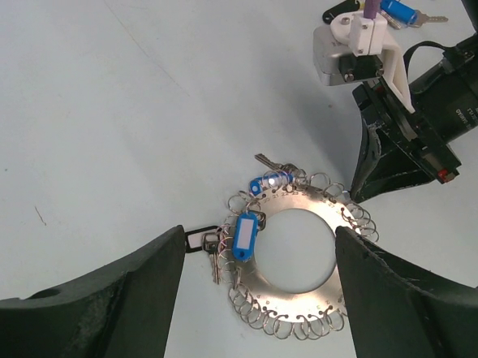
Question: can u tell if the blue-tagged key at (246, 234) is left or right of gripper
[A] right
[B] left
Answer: [B] left

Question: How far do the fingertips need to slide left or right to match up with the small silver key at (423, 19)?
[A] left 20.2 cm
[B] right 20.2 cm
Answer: [B] right 20.2 cm

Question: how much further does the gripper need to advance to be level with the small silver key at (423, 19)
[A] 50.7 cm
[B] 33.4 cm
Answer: [B] 33.4 cm

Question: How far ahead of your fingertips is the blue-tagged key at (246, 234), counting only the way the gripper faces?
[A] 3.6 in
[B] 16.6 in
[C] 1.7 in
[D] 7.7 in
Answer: [A] 3.6 in

